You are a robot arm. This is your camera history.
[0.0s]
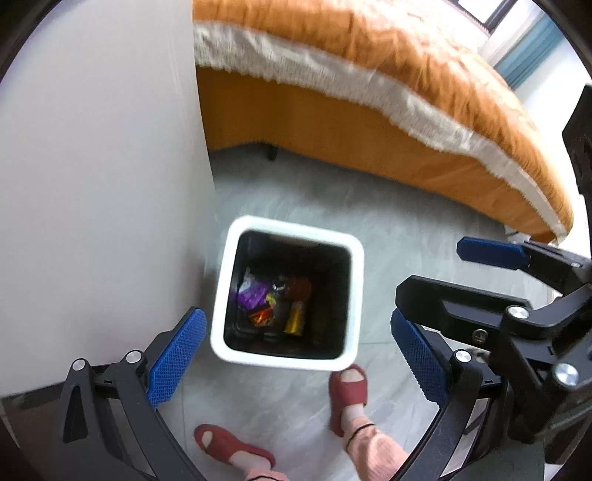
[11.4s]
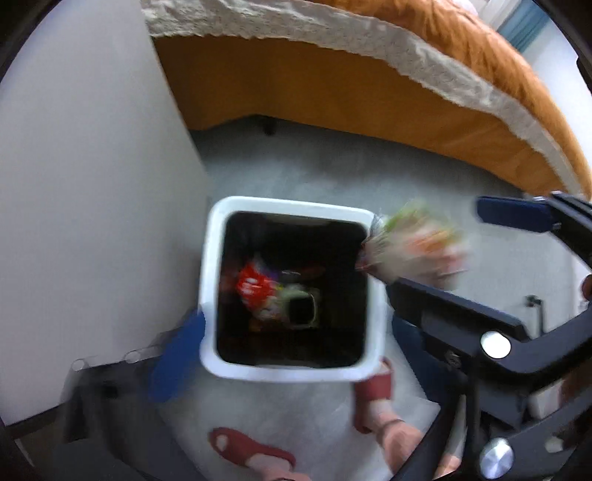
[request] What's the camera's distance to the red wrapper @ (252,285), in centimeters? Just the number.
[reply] 44.4
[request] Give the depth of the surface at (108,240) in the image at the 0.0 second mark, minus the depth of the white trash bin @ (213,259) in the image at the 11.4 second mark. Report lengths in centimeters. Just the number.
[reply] -11.5
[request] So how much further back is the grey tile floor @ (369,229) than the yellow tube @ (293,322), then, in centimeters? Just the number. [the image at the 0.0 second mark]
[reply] 17.8
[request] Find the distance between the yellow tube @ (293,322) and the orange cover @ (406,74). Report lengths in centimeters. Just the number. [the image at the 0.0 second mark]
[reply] 60.7
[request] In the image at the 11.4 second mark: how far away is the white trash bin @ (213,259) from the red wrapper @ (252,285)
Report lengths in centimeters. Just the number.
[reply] 20.9
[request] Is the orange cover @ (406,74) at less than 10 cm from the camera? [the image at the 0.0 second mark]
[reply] no
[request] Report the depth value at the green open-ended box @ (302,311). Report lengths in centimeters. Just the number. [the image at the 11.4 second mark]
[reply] 48.5
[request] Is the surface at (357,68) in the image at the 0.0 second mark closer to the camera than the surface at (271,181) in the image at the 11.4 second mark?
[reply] yes
